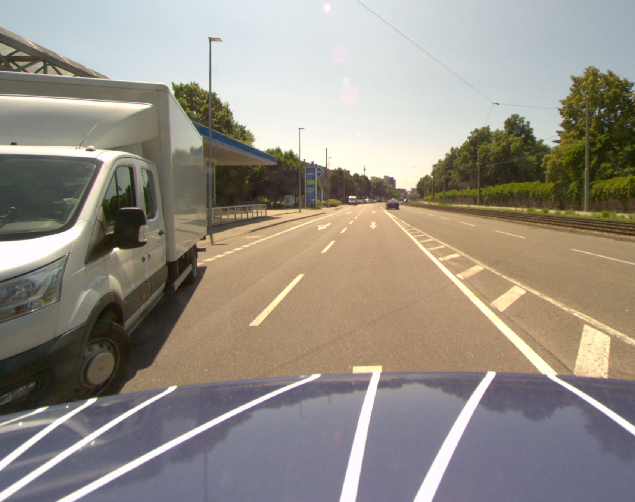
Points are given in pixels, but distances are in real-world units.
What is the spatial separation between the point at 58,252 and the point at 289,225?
20.7m

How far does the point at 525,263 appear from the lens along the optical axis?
7.68 metres

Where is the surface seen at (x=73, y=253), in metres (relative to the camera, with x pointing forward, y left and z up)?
(2.92, 1.76, 0.02)

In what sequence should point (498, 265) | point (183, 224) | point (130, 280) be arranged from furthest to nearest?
point (498, 265)
point (183, 224)
point (130, 280)

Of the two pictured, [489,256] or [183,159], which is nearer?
[183,159]

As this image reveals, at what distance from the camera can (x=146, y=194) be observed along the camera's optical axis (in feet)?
15.7

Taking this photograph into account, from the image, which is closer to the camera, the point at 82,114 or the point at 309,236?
the point at 82,114

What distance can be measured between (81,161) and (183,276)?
3234 millimetres

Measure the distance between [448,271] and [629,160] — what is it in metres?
40.6

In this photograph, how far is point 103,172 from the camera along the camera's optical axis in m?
3.55

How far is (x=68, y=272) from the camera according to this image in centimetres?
282

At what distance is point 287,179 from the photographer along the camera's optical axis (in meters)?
61.8

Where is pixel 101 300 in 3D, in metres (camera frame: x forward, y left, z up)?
(3.27, 1.73, -0.37)

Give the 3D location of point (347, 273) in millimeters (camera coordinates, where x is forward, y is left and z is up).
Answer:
(7891, -758, -487)

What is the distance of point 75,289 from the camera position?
290 cm

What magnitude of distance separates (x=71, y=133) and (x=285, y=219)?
24.5 m

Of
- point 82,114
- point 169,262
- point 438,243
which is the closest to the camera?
point 82,114

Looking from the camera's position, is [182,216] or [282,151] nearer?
[182,216]

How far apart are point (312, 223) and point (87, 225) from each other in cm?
2143

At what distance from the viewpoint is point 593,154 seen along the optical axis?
27.7m

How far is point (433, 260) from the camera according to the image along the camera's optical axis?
8.68 m

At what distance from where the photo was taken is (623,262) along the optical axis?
736 cm

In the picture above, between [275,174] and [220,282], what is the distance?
5448 cm
